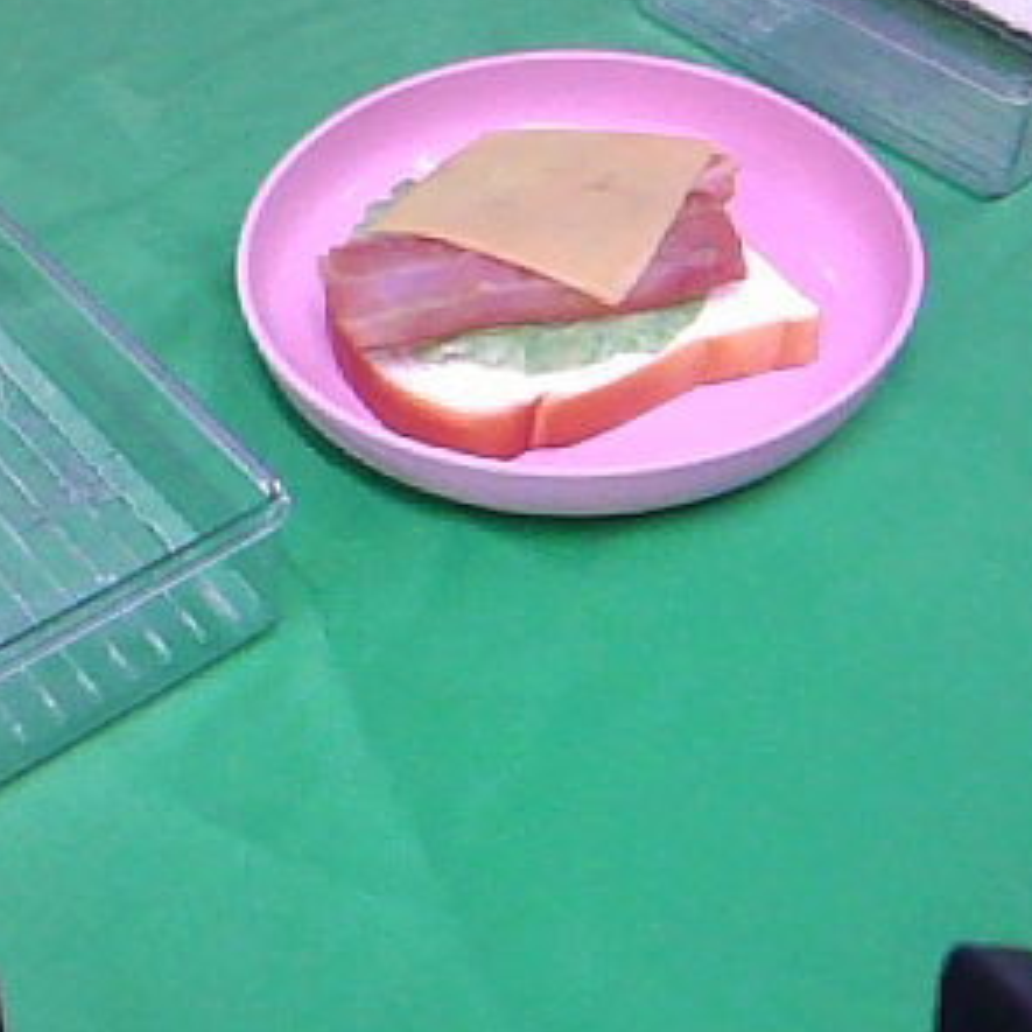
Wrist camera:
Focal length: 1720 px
In this photo, the way the bread slice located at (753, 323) must go, left or right, to reach the sandwich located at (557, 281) is left.
With the camera unmoved, the horizontal direction the round pink plate located at (823, 208) must move in to be centred is left.
